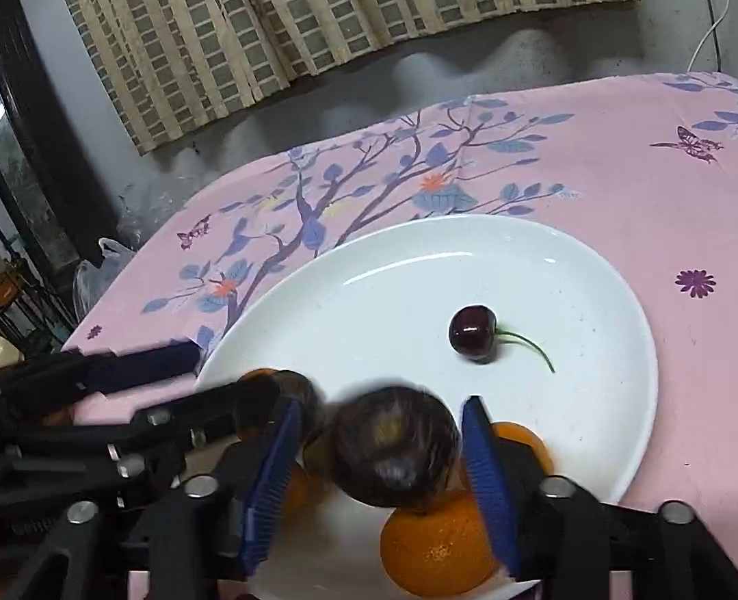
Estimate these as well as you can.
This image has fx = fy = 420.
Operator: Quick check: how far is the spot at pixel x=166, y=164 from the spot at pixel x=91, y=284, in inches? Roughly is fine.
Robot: Just about 19 in.
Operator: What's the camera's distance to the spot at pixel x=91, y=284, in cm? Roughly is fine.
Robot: The spot at pixel x=91, y=284 sits about 110 cm away.
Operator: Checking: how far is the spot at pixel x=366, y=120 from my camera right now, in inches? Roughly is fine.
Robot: The spot at pixel x=366, y=120 sits about 39 in away.
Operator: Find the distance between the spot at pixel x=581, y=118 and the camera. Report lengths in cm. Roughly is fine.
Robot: 39 cm.
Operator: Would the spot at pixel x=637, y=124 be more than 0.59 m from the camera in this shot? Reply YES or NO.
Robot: NO.
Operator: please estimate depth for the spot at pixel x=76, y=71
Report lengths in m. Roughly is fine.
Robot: The camera is 1.07 m from the spot at pixel x=76, y=71.
